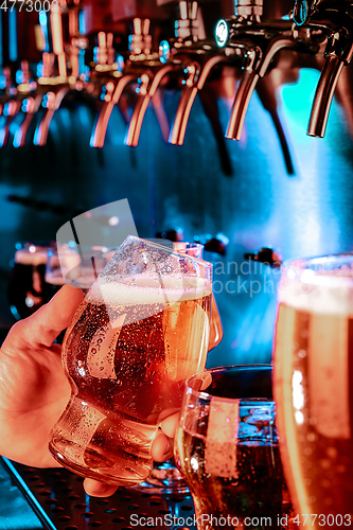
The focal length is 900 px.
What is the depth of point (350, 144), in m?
0.803
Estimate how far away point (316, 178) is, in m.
0.847
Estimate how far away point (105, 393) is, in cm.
61.2
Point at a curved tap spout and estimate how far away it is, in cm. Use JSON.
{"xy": [252, 81], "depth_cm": 75.8}
